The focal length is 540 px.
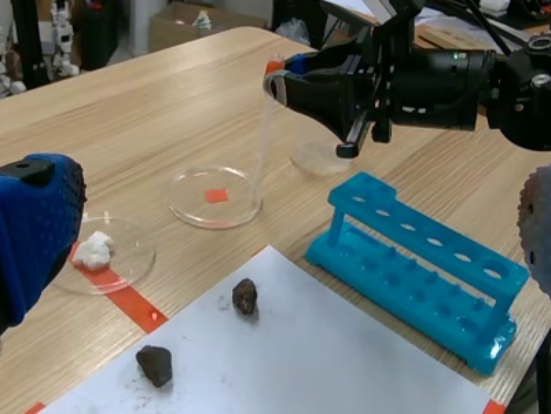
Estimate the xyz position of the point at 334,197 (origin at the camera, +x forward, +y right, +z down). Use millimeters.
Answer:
(434, 46, -8)

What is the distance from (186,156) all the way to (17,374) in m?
0.29

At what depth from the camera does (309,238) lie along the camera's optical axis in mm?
495

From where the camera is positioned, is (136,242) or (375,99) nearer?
(375,99)

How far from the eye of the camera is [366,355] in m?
0.40

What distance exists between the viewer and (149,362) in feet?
1.15

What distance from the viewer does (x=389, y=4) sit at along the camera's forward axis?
0.33m

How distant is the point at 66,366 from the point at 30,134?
1.004ft

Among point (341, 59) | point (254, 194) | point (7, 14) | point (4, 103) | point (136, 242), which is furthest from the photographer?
point (7, 14)

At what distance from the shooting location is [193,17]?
2332 mm

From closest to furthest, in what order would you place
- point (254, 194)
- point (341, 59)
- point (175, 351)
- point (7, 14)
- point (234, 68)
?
point (175, 351) < point (341, 59) < point (254, 194) < point (234, 68) < point (7, 14)

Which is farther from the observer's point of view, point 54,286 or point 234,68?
point 234,68

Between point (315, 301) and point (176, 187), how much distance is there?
0.600ft

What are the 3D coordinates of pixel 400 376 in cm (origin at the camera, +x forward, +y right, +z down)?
(39.0, 8.7, 11.8)

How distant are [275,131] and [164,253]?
242 mm

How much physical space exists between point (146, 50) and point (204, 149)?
2.01 meters

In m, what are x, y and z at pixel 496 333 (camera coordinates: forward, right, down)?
(0.411, 0.162, 0.092)

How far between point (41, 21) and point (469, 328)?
2.04 m

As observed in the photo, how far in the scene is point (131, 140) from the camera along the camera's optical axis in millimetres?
582

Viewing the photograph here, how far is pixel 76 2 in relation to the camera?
2.12 metres

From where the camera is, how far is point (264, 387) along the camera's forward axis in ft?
1.21

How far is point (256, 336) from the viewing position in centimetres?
40.0

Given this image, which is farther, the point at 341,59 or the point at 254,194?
the point at 254,194
